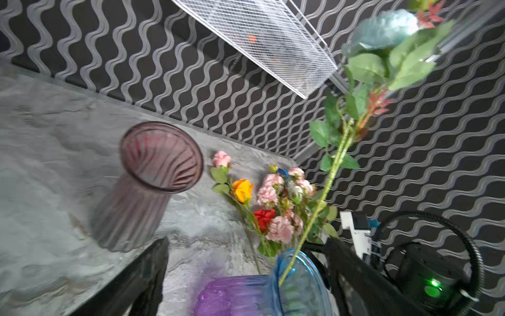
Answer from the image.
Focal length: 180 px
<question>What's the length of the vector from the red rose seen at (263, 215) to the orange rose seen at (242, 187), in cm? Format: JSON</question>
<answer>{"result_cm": 10.0}</answer>
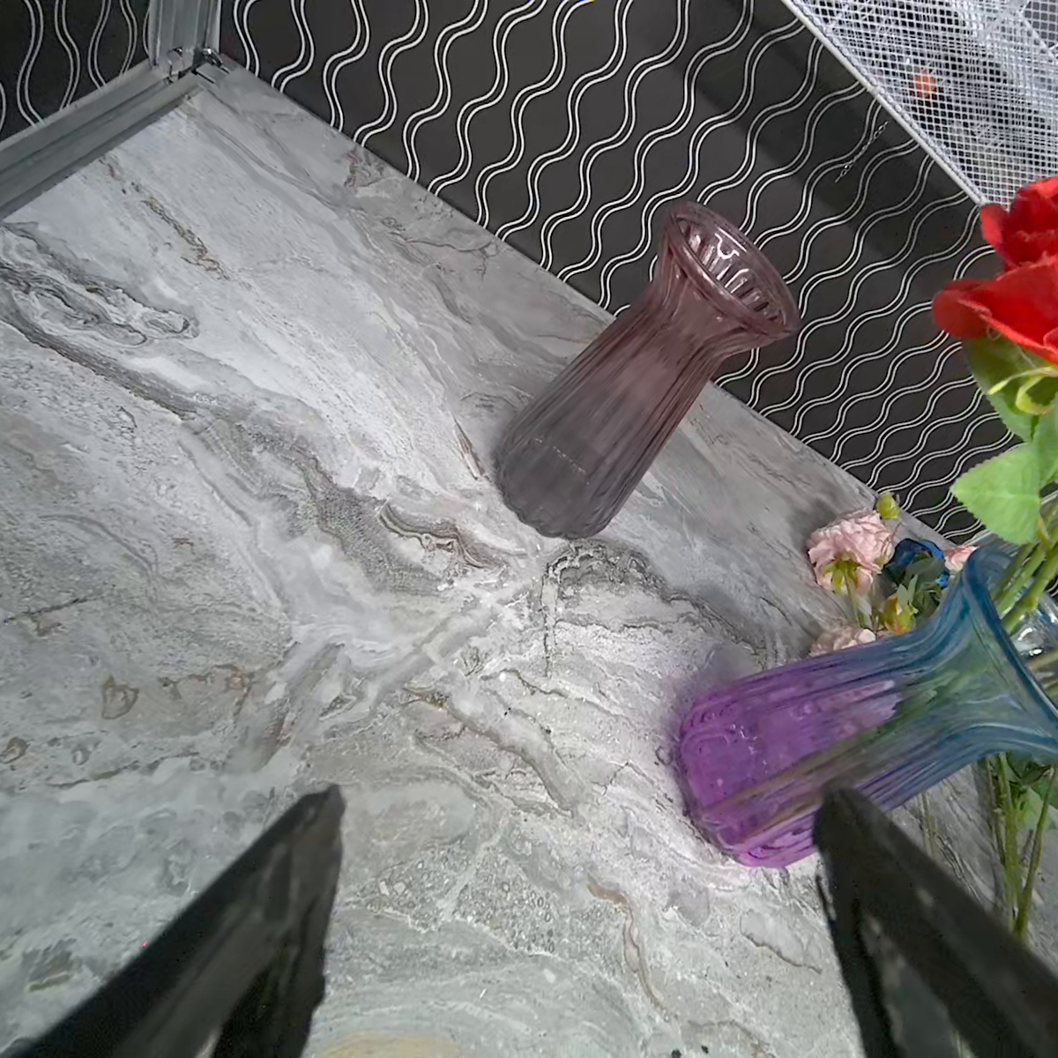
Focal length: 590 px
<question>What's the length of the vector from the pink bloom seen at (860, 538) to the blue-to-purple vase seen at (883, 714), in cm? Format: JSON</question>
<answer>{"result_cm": 36.9}</answer>
